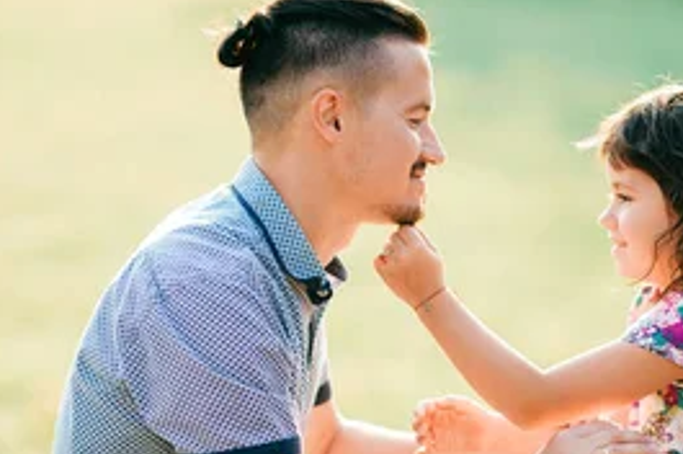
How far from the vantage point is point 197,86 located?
753 inches

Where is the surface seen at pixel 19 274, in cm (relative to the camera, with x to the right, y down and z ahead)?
(-239, 36, 1227)

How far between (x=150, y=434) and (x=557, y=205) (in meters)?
11.5

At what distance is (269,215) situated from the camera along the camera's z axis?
11.7 ft

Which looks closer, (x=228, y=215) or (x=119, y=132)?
(x=228, y=215)

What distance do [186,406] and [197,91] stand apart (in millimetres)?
15880

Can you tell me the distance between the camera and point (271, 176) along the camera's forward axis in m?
3.64

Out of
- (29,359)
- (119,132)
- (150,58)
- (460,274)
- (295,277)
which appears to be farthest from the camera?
(150,58)

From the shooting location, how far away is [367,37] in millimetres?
3609

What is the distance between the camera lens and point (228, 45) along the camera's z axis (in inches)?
144

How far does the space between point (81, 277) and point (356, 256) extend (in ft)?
7.50

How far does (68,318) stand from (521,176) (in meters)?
5.60

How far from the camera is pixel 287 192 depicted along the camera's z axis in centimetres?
361

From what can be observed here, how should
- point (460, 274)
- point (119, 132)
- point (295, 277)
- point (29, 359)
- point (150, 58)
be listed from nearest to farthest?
point (295, 277) → point (29, 359) → point (460, 274) → point (119, 132) → point (150, 58)

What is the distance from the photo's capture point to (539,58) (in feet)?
65.9

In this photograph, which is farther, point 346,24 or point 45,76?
point 45,76

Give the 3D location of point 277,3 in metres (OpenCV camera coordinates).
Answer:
(-0.14, -0.49, 3.68)

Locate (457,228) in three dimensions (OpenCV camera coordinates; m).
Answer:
(0.98, 0.01, 13.87)

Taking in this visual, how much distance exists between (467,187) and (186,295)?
472 inches

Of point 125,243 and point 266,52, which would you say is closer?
point 266,52

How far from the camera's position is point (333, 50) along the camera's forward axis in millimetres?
3605

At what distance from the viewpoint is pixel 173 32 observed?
21602 millimetres

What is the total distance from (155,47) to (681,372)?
58.3 feet
